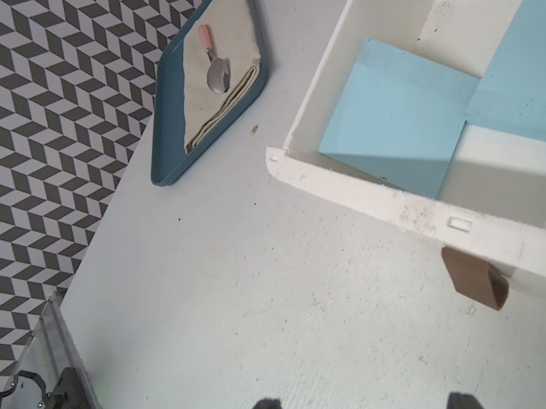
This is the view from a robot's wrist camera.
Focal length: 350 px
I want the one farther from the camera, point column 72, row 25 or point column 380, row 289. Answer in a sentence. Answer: In this photo, of point column 72, row 25 and point column 380, row 289, the more distant one is point column 72, row 25.
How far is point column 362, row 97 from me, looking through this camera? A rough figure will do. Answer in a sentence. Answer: Seen from the camera, point column 362, row 97 lies at a depth of 21 cm.
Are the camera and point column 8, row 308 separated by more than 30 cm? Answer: yes
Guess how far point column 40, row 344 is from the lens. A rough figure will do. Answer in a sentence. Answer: Seen from the camera, point column 40, row 344 lies at a depth of 61 cm.
